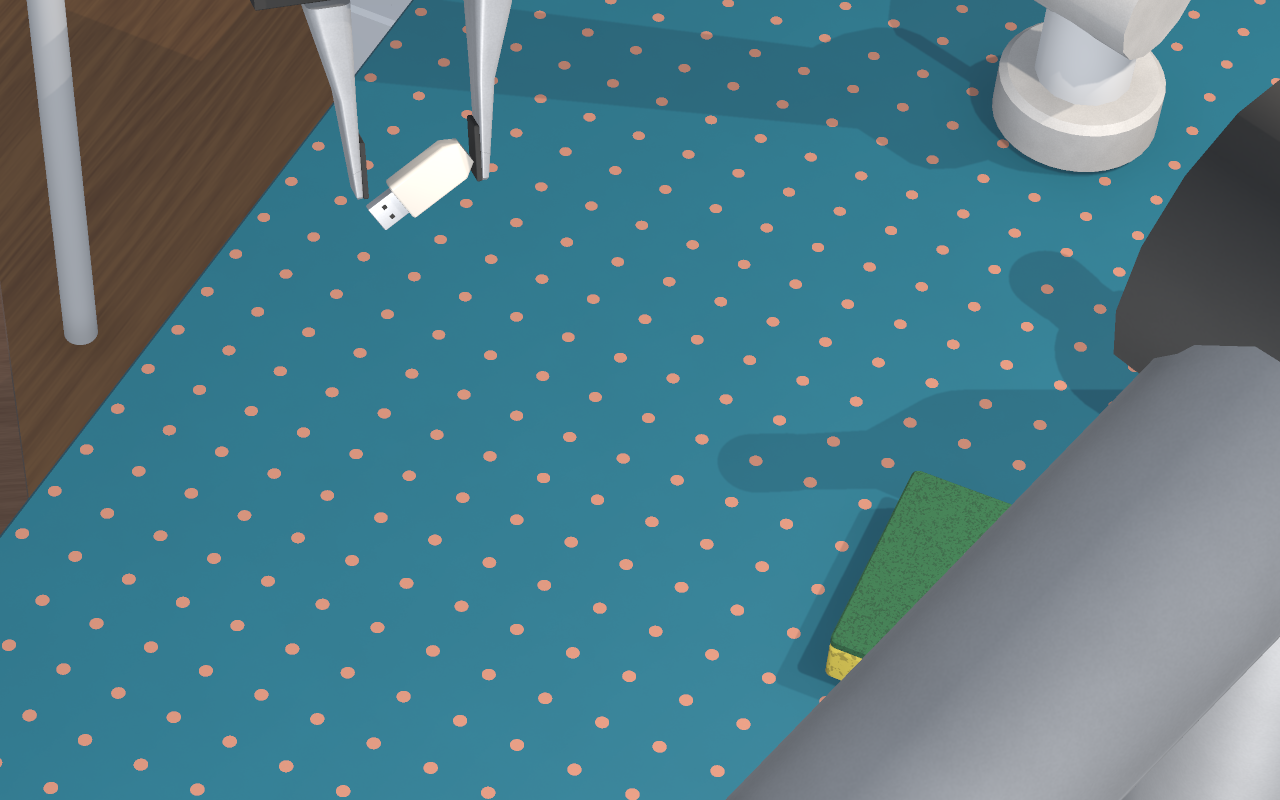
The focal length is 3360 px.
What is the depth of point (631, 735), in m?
1.543
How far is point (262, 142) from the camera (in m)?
2.962
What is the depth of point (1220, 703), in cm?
80.0
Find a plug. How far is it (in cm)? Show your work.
Location: (422, 182)
Edges: (375, 218), (464, 150)
Size in pixels = √((464 − 375)² + (218 − 150)²) = 112 px
Physical size ≈ 4.4 cm
Depth = focal length × physical size / size in pixels = 3360 × 4.4 / 112 = 132.0 cm
